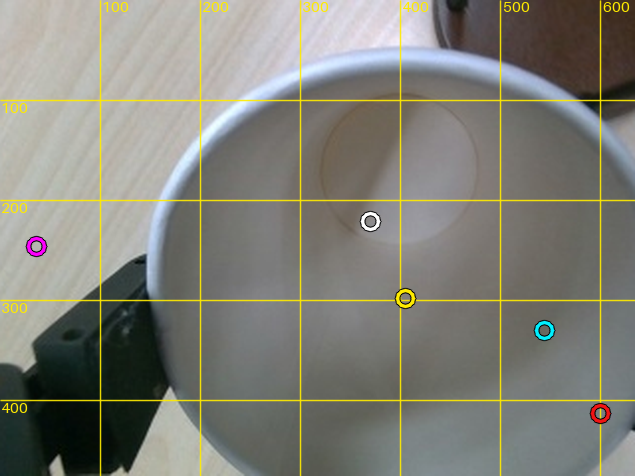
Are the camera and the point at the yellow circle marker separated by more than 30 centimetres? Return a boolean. False
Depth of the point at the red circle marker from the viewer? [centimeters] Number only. 6.8
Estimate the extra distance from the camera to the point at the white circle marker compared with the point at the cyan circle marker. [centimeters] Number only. 7.8
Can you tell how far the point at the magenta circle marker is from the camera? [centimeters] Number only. 21.7
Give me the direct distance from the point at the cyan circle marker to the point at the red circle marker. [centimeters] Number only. 1.8
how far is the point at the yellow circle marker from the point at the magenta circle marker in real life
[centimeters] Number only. 18.9
